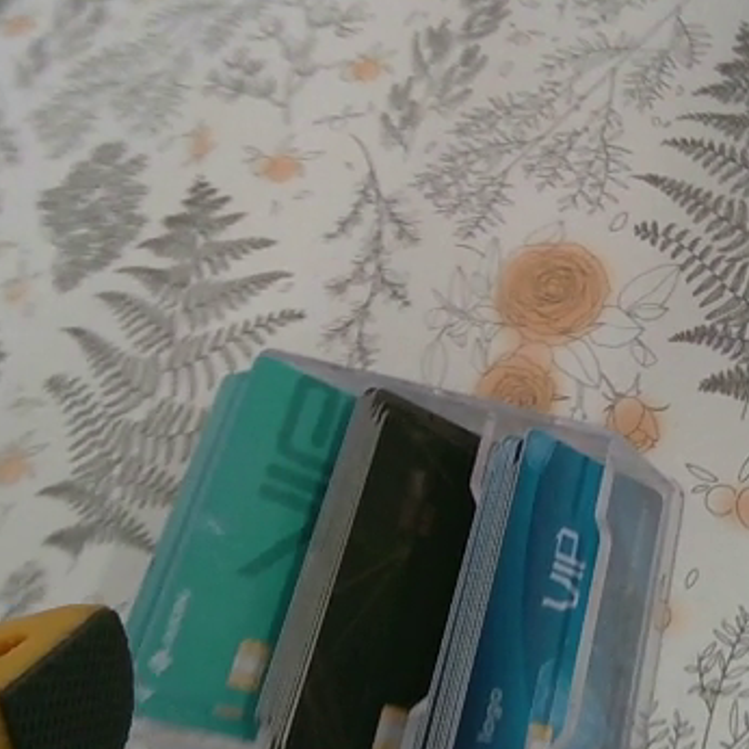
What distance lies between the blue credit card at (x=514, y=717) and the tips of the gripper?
around 12.7cm
